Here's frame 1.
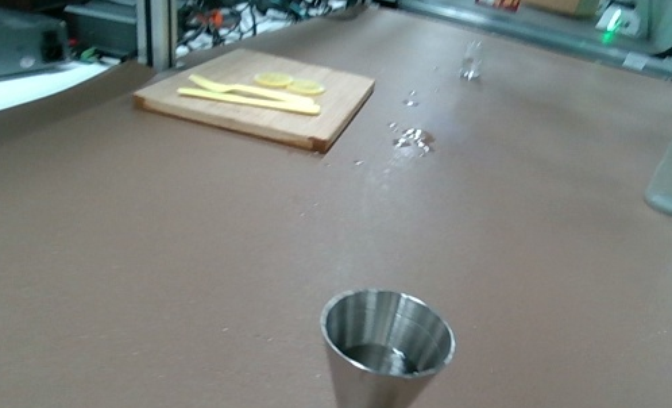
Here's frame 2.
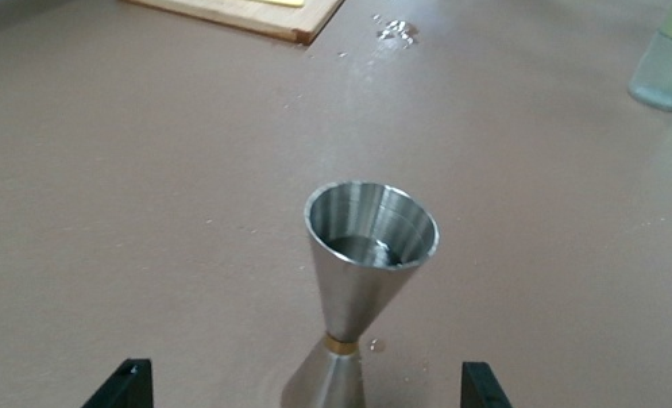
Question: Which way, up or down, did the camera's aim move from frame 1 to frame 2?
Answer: down

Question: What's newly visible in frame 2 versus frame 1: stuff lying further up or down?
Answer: down

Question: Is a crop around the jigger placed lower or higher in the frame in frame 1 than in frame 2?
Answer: lower

